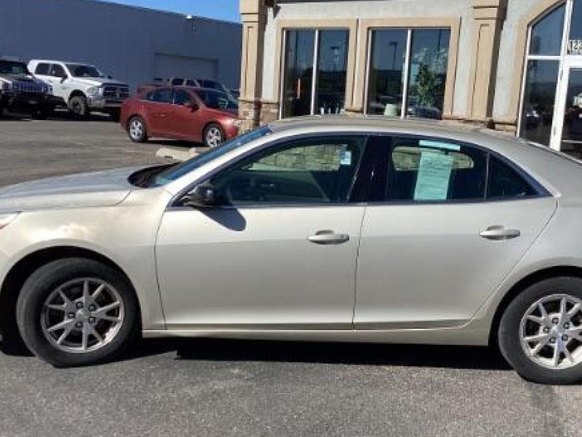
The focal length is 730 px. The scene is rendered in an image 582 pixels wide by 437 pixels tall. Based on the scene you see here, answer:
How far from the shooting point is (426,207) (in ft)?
14.2

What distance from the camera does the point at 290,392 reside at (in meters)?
4.17

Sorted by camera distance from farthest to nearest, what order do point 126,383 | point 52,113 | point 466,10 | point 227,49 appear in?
point 227,49 → point 52,113 → point 466,10 → point 126,383

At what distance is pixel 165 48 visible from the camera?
137ft

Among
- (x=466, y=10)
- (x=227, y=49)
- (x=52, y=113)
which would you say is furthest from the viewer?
(x=227, y=49)

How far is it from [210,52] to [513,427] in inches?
1667

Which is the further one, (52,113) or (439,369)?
(52,113)

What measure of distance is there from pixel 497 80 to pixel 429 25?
5.09 feet

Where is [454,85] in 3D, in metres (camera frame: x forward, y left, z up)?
(11.85, -2.67, 2.18)

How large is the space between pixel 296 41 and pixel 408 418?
37.8 feet

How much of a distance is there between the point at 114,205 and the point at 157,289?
56 cm

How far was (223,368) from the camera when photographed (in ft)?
14.8

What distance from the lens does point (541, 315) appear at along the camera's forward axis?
14.3 feet

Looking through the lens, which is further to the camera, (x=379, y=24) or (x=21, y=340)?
(x=379, y=24)

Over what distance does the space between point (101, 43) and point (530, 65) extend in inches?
1238

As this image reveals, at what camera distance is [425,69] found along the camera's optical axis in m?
12.4

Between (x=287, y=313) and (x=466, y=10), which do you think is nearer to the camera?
(x=287, y=313)

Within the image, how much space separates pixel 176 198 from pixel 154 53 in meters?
38.5

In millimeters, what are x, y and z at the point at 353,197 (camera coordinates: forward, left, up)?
(4358, -371, 124)

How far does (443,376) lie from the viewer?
451 cm

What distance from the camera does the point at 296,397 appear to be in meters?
4.12

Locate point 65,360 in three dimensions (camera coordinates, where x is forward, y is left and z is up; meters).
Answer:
(4.44, 1.34, -0.84)

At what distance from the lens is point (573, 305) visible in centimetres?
433
